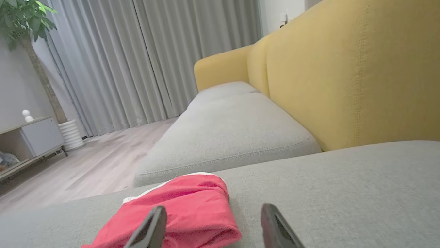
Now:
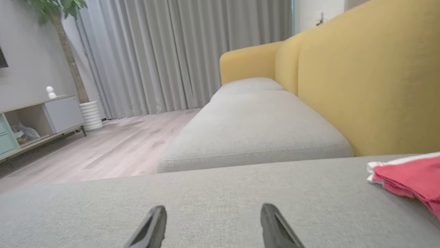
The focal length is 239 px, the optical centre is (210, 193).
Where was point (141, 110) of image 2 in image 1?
[122, 124]
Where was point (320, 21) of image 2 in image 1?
[285, 22]
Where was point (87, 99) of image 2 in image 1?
[65, 119]
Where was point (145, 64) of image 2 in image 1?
[121, 79]
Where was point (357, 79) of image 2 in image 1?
[316, 78]
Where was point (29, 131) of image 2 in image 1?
[8, 156]
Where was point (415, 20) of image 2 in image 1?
[358, 18]
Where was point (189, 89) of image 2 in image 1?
[167, 99]
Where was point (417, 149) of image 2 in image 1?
[376, 138]
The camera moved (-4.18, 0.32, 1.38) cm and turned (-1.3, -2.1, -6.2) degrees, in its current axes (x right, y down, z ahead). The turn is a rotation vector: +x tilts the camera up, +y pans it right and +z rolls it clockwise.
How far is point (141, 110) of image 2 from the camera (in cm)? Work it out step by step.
Match in image 1: (122, 124)
Lens distortion: small
With the camera's turn undone = (122, 124) rotated by (1.3, 2.1, 6.2) degrees = (139, 110)
Parallax in x = 139 - 141 = -2 px, too small to triangulate
Depth by eye ≈ 381.8 cm
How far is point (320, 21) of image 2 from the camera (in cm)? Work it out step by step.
Match in image 1: (285, 22)
Lens distortion: small
With the camera's turn undone = (285, 22) rotated by (1.3, 2.1, 6.2) degrees = (315, 21)
Parallax in x = 315 - 320 = -5 px, too small to triangulate
Depth by eye ≈ 187.0 cm
